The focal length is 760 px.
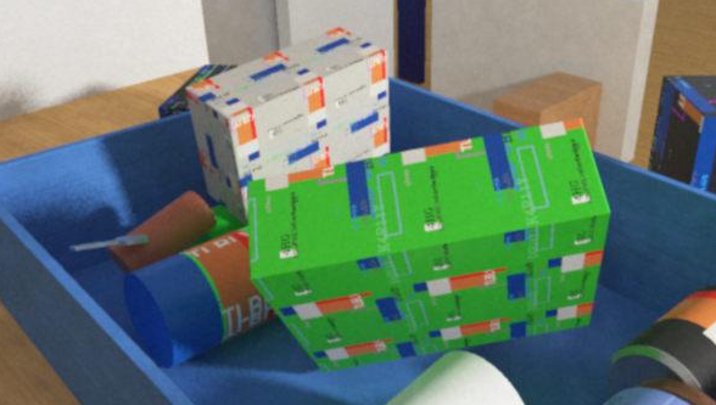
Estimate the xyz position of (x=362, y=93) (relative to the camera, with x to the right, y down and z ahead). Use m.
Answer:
(0.004, -0.096, 0.663)

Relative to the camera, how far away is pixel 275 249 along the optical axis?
16.38 inches

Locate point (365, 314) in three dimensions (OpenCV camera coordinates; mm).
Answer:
(5, 69, 468)

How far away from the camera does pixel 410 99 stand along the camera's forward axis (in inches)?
30.30

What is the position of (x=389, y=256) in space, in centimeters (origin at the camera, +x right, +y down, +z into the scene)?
(1.7, 2.9, 40.4)

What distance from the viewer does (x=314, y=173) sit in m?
0.436

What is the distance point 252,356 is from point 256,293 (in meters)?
0.051

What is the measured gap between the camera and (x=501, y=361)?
1.855ft

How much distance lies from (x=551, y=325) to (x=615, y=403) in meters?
0.114

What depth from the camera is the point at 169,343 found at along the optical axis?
1.779 feet

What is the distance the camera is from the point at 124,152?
0.687 meters

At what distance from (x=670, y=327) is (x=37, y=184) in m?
0.507

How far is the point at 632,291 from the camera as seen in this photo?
24.56 inches

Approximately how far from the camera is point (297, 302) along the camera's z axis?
0.442 meters

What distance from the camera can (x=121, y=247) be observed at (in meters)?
0.594
